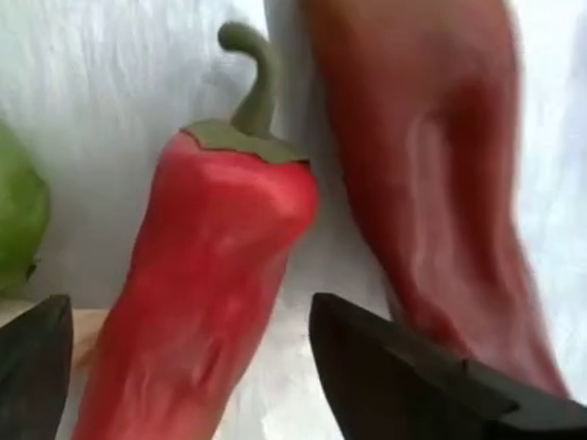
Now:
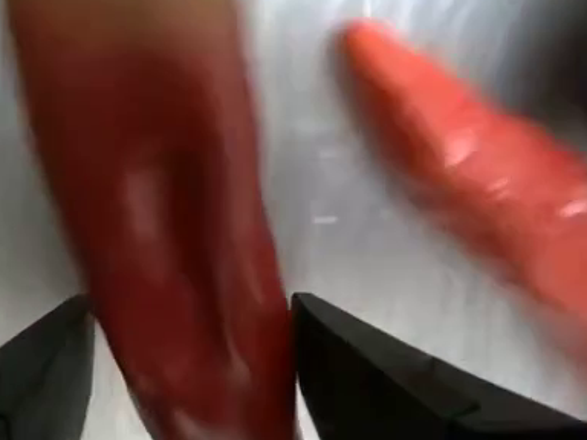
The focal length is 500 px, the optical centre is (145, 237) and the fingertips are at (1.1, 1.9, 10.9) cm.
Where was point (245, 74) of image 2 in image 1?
[513, 44]
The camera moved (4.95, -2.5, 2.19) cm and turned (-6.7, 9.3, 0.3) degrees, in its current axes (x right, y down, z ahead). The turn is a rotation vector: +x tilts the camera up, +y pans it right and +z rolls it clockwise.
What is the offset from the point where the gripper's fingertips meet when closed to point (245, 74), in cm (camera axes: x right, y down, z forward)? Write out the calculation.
In image 1: (513, 44)
Lens distortion: small
With the camera's turn undone = (513, 44) rotated by (6.7, -9.3, -0.3) degrees = (414, -5)
Shift in x = 414 − 245 = 169 px
Pixels from centre = 414 − 145 = 269 px
Depth = (focal length × move right − pixels from centre × move ahead) ÷ shift = (500 × 4.95 − 269 × 2.19) ÷ 169 = (2475 − 589.11) ÷ 169 = 1885.89 ÷ 169 = 11.2 cm
Right of the camera = (x − centre x) × depth ÷ focal length = (245 − 145) × 11.2 ÷ 500 = 2.2 cm
Down from the camera = (y − centre y) × depth ÷ focal length = (74 − 237) × 11.2 ÷ 500 = -3.7 cm
Offset = (right, down, depth) − fingertips = (2.2, -3.7, 11.2) − (1.1, 1.9, 10.9) = (1.1, -5.6, 0.3) cm
If I closed now, would that point be between the fingertips? no
